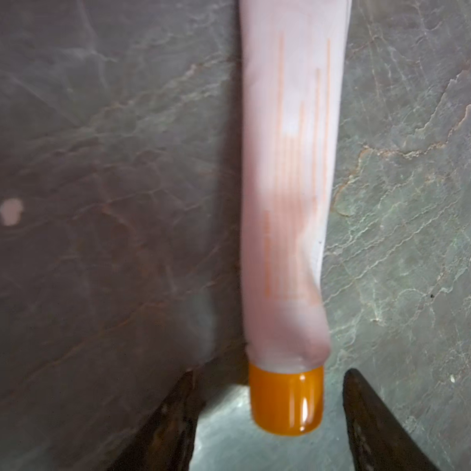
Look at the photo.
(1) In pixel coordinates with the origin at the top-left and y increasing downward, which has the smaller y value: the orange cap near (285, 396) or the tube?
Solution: the tube
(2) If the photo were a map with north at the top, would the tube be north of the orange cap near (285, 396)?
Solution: yes
